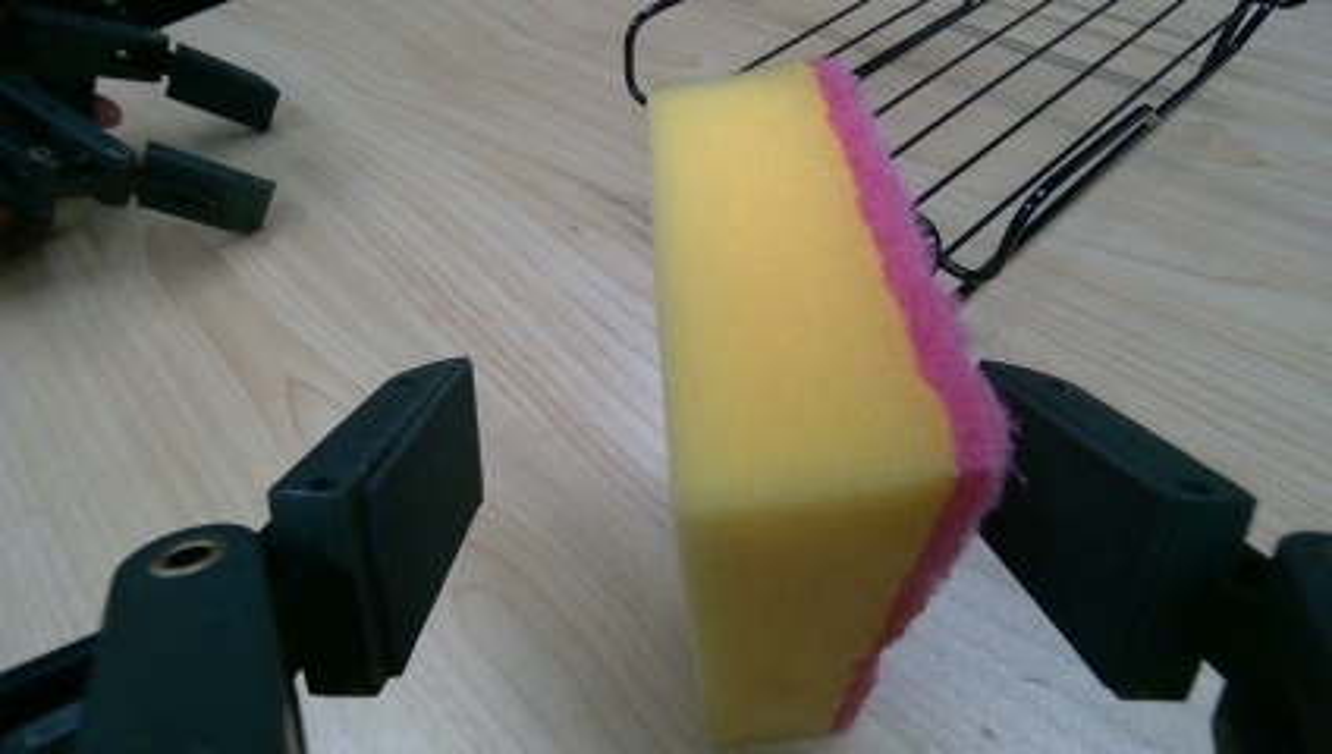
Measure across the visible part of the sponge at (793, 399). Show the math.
Physical span ≈ 2.9 cm
Opposite edges: (666, 414), (982, 379)
Apparent span = √((982 − 666)² + (414 − 379)²) = 318 px
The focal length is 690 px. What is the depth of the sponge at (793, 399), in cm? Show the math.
Depth = focal length × physical span ÷ apparent span = 690 × 2.9 ÷ 318 = 6.3 cm
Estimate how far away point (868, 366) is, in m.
0.063
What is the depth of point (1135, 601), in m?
0.069
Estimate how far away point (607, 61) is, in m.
0.326
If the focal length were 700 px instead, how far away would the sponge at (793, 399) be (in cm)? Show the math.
Depth = focal length × physical span ÷ apparent span = 700 × 2.9 ÷ 318 = 6.4 cm
